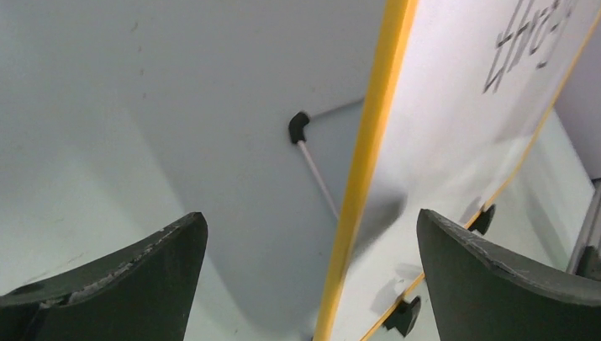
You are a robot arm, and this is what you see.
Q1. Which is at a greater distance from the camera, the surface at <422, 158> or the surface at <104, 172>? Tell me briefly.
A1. The surface at <104, 172>, I'd say.

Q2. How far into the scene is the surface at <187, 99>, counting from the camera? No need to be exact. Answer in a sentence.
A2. Its depth is about 23 centimetres.

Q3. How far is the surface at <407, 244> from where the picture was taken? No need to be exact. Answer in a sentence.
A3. Its depth is about 20 centimetres.

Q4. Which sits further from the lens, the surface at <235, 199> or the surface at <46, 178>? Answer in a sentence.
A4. That would be the surface at <235, 199>.

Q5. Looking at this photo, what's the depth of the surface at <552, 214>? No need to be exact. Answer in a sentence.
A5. That's 49 centimetres.

